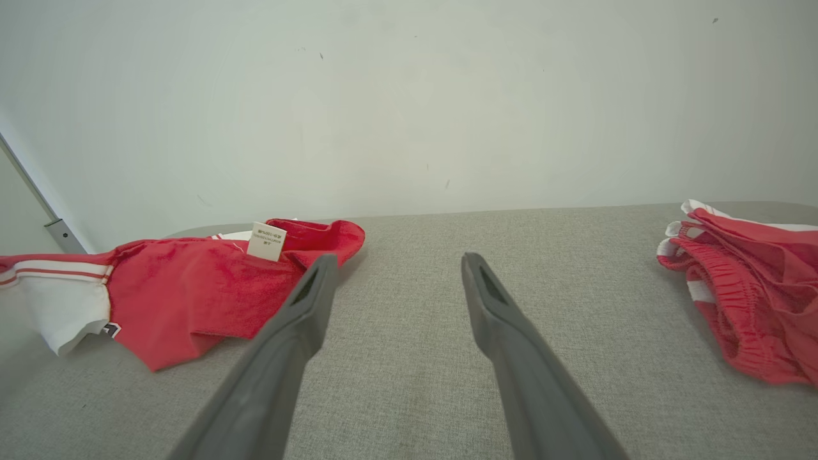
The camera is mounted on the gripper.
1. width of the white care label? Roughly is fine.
3cm.
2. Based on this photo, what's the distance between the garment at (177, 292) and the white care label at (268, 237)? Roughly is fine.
11cm.
